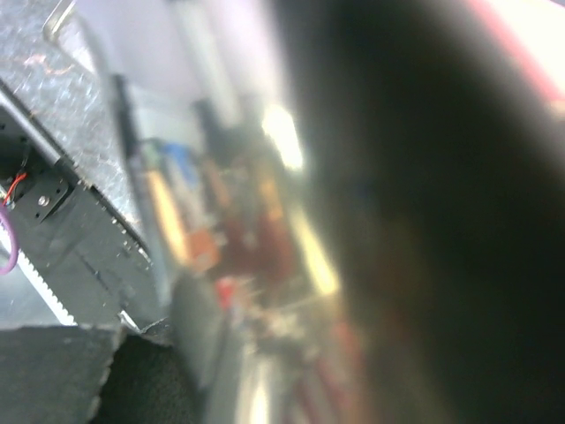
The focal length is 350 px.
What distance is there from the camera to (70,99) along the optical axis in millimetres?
455

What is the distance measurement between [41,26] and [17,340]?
0.623 metres

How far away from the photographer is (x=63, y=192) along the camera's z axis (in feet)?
1.383

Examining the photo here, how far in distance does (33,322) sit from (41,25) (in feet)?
1.352

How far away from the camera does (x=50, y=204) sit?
423 mm

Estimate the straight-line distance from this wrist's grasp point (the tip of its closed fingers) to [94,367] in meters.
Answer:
0.119

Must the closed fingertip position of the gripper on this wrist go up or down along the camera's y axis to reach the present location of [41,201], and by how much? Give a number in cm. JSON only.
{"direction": "up", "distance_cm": 3.4}

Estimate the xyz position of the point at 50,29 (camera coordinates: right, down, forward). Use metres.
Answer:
(-0.326, -0.259, 0.483)

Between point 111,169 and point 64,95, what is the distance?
0.453 ft

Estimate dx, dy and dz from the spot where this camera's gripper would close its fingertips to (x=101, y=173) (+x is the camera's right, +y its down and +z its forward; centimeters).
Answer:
(-22.0, -6.9, 27.4)

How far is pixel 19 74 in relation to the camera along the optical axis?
0.485 m

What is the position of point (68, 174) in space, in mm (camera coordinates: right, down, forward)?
(-270, -49, 434)

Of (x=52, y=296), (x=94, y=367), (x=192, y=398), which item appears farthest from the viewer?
(x=52, y=296)

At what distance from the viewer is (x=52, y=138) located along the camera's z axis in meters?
0.453

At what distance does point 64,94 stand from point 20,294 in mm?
264

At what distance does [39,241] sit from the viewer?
422 millimetres

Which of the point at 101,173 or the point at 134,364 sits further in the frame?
the point at 101,173

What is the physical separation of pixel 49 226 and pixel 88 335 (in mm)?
472

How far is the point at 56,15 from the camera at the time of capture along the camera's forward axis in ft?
1.588

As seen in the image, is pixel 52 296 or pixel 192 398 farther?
pixel 52 296

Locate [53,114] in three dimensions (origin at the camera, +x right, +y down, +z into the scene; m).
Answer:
(-0.305, -0.132, 0.458)

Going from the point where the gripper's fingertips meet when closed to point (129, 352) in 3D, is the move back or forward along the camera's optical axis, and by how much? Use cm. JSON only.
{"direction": "back", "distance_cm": 11.6}

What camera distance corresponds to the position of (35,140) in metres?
0.452

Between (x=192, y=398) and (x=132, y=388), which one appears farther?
(x=192, y=398)

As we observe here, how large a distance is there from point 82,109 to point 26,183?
118 mm

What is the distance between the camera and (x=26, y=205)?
0.432 m

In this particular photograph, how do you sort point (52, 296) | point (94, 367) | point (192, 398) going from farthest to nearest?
point (52, 296) → point (192, 398) → point (94, 367)
